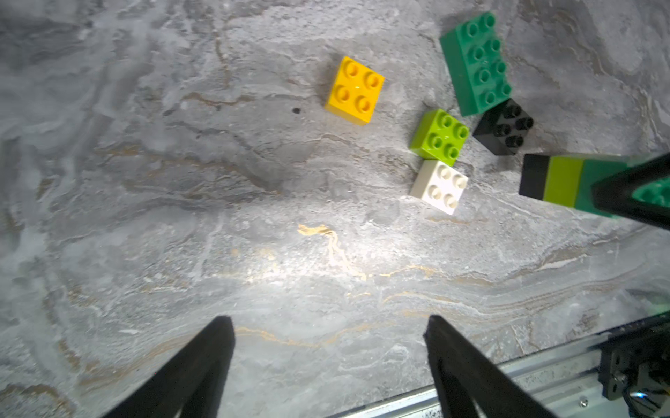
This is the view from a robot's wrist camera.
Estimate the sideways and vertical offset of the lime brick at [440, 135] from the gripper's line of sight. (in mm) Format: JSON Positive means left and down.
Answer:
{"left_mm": -84, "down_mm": -48}
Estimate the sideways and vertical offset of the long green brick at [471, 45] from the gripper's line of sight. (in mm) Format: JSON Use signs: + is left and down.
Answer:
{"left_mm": -105, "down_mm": -105}
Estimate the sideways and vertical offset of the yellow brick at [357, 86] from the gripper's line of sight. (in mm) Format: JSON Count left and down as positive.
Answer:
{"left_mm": -18, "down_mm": -80}
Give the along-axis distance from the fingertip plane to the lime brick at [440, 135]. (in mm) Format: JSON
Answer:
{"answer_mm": 118}
